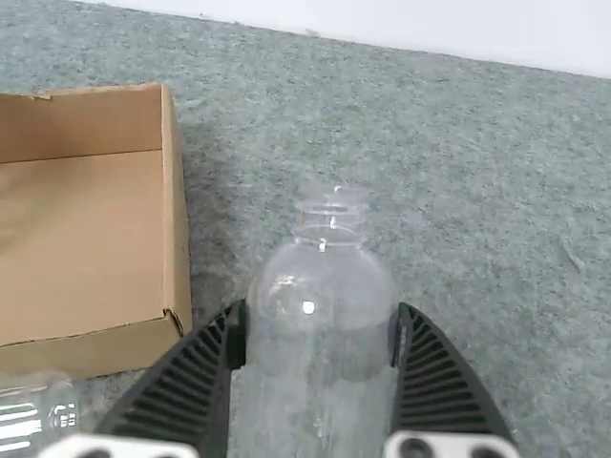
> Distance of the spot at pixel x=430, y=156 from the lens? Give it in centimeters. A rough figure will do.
About 28 centimeters.
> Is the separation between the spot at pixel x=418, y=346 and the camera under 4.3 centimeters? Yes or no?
No
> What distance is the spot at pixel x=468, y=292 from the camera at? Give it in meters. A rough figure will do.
The spot at pixel x=468, y=292 sits about 0.23 meters away.
